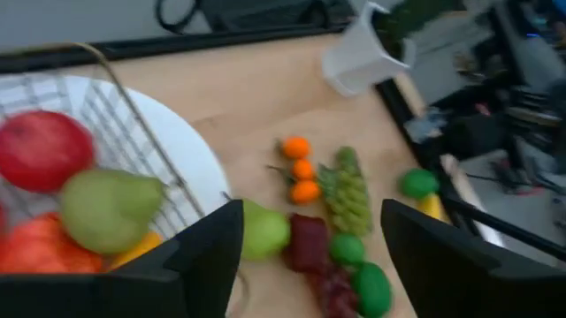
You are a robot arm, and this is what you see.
1. If I'm looking through this camera, how far away is pixel (73, 110)?
1: 13.2 in
2: 6.4 in
1: 13.2 in
2. How far off is pixel (143, 28) from whoever took this picture?
1: 53.4 in
2: 100.0 in
1: 53.4 in
3. Compute the depth of pixel (447, 84) in camera coordinates.
1: 25.8 in
2: 54.1 in
3: 113.5 in
3: 113.5 in
4. Camera-to-pixel (293, 144) range?
1: 18.3 in
2: 29.3 in
1: 18.3 in
5. distance from camera to pixel (534, 226)?
1: 19.6 in
2: 112.9 in
3: 62.9 in
4: 35.1 in
2: 112.9 in
